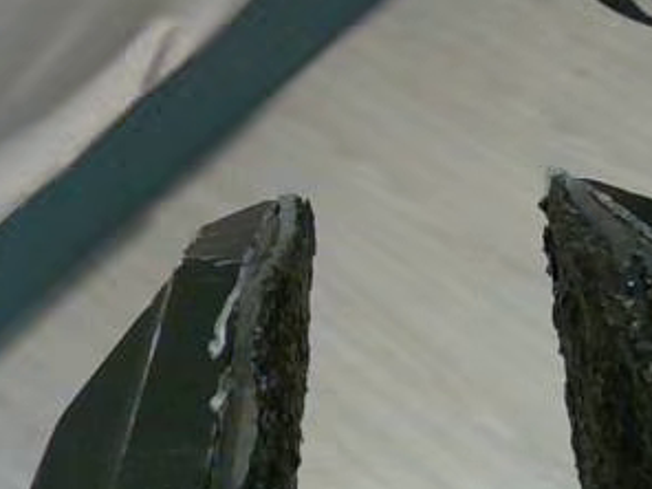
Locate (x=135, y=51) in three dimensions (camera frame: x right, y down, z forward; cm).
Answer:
(-16.5, -16.6, 76.4)

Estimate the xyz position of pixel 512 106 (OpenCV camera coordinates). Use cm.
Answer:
(20.8, -15.4, 99.7)

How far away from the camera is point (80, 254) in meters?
0.899

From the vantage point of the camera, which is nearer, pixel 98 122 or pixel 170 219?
pixel 98 122

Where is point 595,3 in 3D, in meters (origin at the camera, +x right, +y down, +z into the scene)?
(0.336, -0.300, 1.091)

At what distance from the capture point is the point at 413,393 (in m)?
0.834

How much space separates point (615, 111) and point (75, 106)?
0.585 meters

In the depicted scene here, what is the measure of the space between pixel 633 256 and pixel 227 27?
78.7 centimetres

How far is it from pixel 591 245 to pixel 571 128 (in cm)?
92.6

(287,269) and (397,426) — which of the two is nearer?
(287,269)

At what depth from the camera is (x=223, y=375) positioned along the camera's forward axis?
0.235 ft

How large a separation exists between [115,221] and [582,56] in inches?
22.26

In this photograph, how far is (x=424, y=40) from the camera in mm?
1063

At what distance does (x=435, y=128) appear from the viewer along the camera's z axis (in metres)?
0.982

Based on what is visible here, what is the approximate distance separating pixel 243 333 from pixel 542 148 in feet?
3.037

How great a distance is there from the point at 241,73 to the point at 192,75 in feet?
0.259

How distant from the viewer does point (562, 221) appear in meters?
0.102

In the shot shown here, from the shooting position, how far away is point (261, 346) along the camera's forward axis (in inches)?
3.07

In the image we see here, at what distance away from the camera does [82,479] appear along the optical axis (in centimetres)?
6.7

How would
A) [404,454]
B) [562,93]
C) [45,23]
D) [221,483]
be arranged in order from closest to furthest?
[221,483], [45,23], [404,454], [562,93]

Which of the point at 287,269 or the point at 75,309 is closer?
the point at 287,269

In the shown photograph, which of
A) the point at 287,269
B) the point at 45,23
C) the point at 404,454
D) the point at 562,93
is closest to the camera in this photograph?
the point at 287,269

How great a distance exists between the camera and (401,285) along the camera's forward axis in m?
0.883
